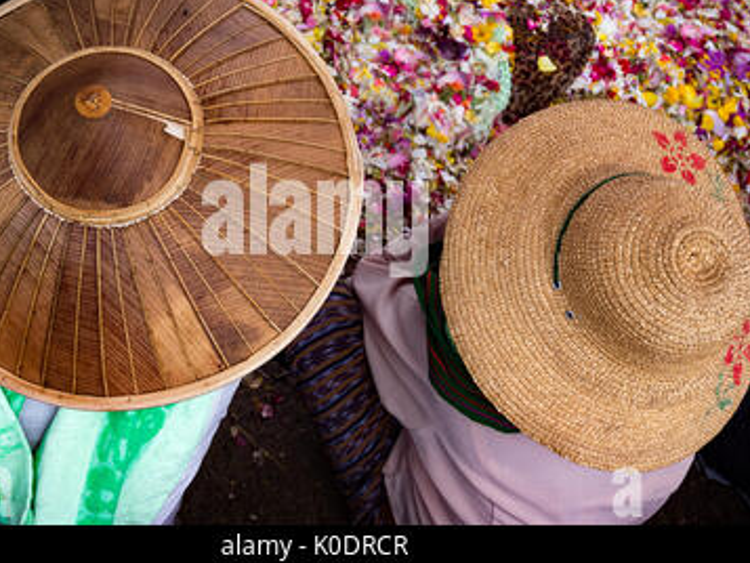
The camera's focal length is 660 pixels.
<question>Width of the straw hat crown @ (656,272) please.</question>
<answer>7.1 inches</answer>
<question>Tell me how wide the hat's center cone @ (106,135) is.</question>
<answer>6.6 inches</answer>
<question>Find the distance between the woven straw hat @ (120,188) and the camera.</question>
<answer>22.7 inches</answer>
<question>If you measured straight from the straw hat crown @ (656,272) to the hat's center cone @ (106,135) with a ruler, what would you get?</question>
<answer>21.0 inches</answer>
